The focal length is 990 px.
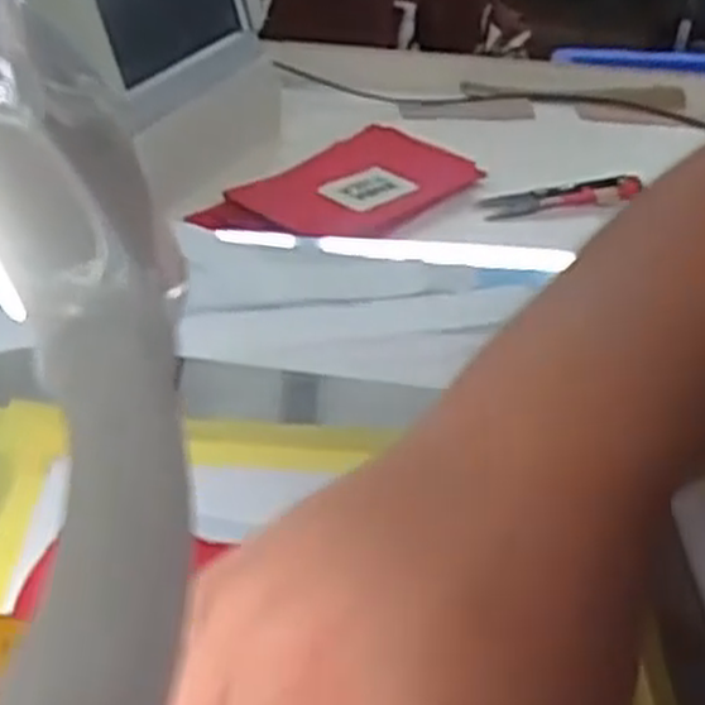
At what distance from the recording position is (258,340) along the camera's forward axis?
0.432m

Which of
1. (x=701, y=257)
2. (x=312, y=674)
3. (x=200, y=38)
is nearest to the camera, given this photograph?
(x=312, y=674)

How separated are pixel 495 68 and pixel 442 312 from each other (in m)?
0.347

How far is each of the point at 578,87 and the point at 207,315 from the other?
0.415m

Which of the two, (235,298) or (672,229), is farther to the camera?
(235,298)

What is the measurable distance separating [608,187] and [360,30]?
1343 mm

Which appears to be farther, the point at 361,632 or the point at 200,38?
the point at 200,38

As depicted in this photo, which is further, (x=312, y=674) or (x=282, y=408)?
(x=282, y=408)

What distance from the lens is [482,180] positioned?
1.991 feet

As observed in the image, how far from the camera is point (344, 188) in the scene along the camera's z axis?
1.860 feet

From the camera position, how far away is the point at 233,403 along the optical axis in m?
0.423

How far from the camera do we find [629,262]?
0.326 metres

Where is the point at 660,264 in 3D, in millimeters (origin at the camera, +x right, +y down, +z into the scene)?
(103, -30, 333)

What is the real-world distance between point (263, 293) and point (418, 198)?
5.95 inches

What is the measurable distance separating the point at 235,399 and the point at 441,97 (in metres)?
0.368

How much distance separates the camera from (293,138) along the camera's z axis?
672 millimetres

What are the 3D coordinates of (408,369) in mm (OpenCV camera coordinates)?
(24, 7, 426)

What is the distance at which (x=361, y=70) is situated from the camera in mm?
701

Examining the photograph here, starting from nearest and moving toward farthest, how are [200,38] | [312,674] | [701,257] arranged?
1. [312,674]
2. [701,257]
3. [200,38]

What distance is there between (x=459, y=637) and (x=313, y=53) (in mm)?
562

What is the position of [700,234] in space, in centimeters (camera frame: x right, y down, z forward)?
(11.9, -4.1, 33.9)

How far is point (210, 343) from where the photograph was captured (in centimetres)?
42.8

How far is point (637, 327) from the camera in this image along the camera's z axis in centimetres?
31.6
